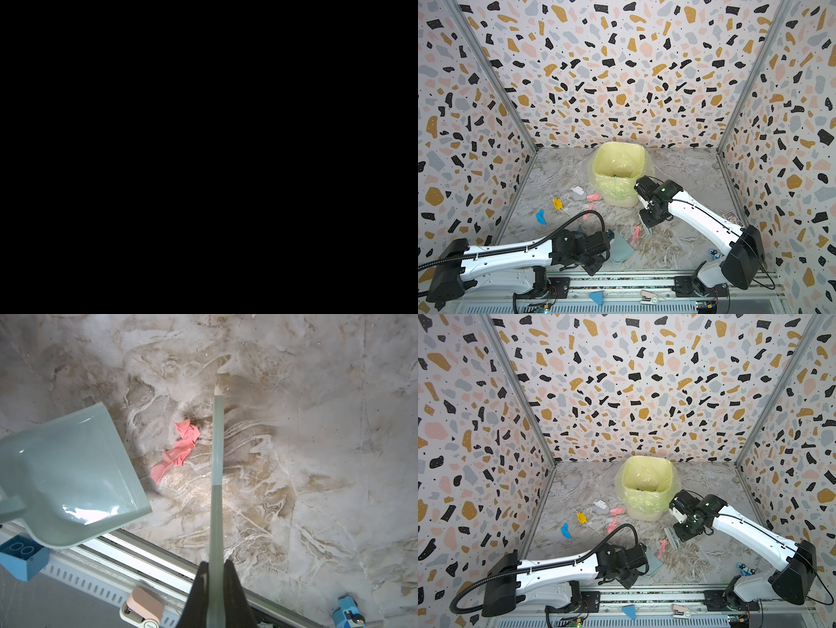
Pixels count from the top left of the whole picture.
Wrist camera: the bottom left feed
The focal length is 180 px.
what is distance of point [231, 507] to the camera
a. 0.243 meters b. 0.152 meters
=> a
Which is farther away in this picture, point [81, 393] or point [34, 594]?
a. point [81, 393] b. point [34, 594]
=> b
Depth of point [262, 370] from the viewer?
a. 0.286 meters b. 0.193 meters c. 0.130 meters
=> b
Which of point [309, 442] and point [75, 555] is the camera farther from?
a. point [75, 555] b. point [309, 442]
=> a
depth from camera for point [155, 355]
a. 0.324 meters b. 0.198 meters
=> b
